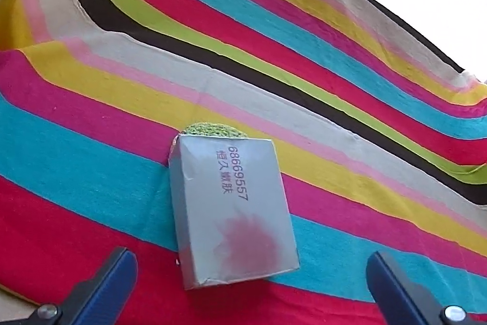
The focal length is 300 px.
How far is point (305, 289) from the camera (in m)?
0.20
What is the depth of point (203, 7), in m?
0.40
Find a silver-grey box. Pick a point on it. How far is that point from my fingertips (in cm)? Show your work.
Where the fingertips would meet: at (250, 246), depth ≈ 13.1 cm
Silver-grey box: at (230, 208), depth ≈ 16.2 cm
Ahead = object depth - fingertip depth = 16.2 - 13.1 = 3.1 cm
Right of the fingertips ≈ -1.1 cm
Down from the fingertips ≈ -1.3 cm
Total distance = sqrt(ahead^2 + right^2 + down^2) = sqrt(3.1^2 + (-1.1)^2 + (-1.3)^2) = 3.5 cm
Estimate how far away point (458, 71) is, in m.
0.60
